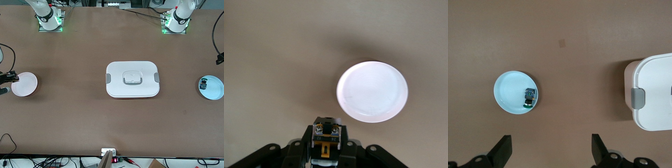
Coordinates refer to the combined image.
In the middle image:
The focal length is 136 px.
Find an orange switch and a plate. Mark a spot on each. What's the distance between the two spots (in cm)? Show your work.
Orange switch: at (326, 138), depth ≈ 12.4 cm
Plate: at (372, 91), depth ≈ 38.0 cm
Offset across the image ≈ 11.2 cm
Depth offset = 38.0 − 12.4 = 25.6 cm
Distance = √(offset across the image² + depth offset²) = √(11.2² + 25.6²) = 27.9 cm
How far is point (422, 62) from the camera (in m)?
0.329
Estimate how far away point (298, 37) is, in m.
0.361
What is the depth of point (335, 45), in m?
0.352
